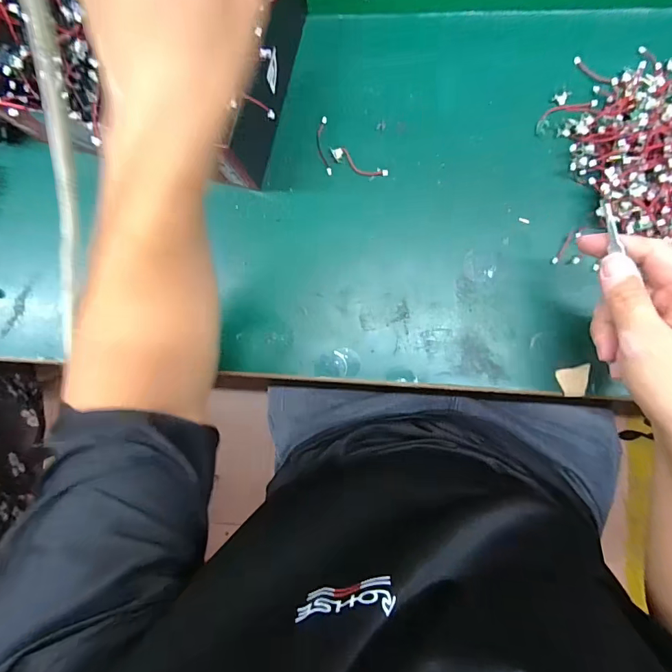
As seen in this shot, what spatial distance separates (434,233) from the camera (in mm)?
390

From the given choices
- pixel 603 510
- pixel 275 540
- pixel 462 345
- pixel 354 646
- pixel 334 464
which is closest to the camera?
pixel 354 646

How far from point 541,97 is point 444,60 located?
9.3 cm

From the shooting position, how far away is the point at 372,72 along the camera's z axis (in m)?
0.40

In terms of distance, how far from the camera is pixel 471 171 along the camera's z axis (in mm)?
386

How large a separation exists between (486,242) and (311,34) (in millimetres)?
254

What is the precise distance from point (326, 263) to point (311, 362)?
0.09 meters

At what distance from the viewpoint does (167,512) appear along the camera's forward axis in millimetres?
266

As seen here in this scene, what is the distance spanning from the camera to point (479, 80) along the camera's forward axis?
38.7 cm

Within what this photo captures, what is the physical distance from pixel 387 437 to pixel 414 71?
37.2 centimetres

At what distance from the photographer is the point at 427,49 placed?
0.39 meters

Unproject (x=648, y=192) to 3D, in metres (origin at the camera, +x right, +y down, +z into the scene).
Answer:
(0.248, -0.114, 0.336)

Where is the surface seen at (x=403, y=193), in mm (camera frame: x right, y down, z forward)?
(63, -132, 392)

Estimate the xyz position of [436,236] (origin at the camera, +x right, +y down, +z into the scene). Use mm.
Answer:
(93, -92, 390)

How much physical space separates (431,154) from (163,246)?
0.872 feet

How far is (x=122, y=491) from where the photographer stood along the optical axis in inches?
9.99

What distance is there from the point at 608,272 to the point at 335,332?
0.22 meters

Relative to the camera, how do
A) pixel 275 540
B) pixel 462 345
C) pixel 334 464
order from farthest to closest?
pixel 334 464
pixel 462 345
pixel 275 540

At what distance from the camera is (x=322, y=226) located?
0.40 metres

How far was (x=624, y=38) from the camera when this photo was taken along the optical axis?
1.230 feet

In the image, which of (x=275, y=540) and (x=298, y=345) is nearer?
(x=275, y=540)

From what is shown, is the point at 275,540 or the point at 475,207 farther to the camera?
the point at 475,207

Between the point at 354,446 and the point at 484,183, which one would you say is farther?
the point at 354,446
